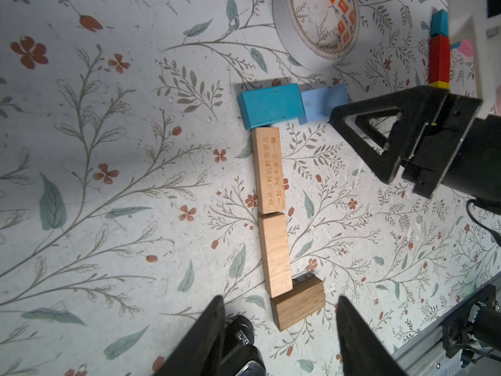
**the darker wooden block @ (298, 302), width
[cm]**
I'd say 3.3 cm.

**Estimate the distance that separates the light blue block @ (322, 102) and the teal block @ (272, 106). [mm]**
Somewhere around 57 mm.

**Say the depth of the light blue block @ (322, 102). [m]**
Maybe 0.215 m.

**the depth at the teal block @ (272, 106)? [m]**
Somewhere near 0.191 m.

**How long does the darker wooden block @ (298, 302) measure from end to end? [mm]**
close to 62 mm

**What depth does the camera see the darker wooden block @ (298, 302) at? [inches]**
Estimated at 8.6 in.

